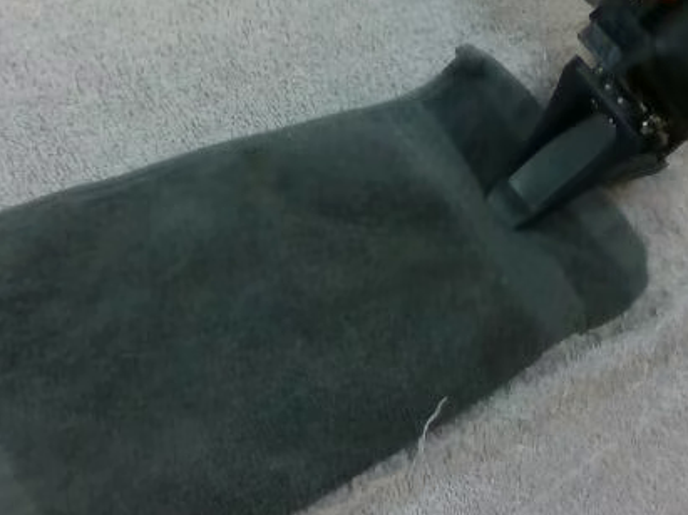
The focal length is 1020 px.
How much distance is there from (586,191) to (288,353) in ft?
0.455

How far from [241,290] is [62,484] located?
0.289ft

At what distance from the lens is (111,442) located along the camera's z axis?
0.319m

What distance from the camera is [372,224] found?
15.21 inches

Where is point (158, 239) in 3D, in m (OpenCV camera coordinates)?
(-0.064, -0.006, 0.358)

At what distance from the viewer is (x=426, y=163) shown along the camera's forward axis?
40.9 centimetres

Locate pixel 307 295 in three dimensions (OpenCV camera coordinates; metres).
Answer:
(-0.013, 0.013, 0.363)

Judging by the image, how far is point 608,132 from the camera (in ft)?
1.269

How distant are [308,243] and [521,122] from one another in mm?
119

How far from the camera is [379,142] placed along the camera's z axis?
407 mm

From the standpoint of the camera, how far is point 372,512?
331 millimetres

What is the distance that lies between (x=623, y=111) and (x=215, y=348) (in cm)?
17.6

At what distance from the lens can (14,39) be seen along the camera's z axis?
0.384 meters

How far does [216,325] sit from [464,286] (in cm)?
9.6

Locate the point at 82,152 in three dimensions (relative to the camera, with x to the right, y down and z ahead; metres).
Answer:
(-0.091, -0.036, 0.369)

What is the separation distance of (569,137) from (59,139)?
0.189m

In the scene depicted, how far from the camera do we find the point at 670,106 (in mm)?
383

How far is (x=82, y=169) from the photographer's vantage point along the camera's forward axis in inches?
14.38
